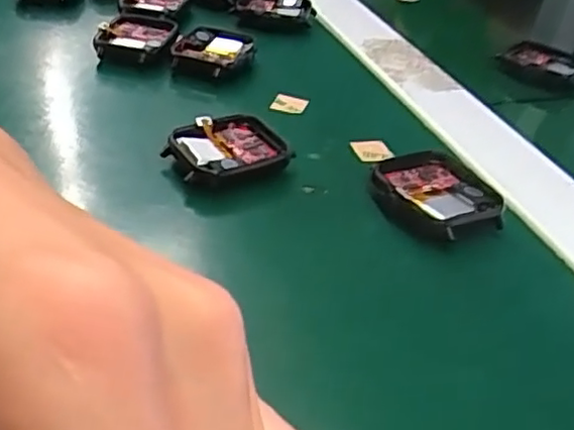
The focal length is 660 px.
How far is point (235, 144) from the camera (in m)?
0.260
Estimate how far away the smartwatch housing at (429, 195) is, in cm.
25.1
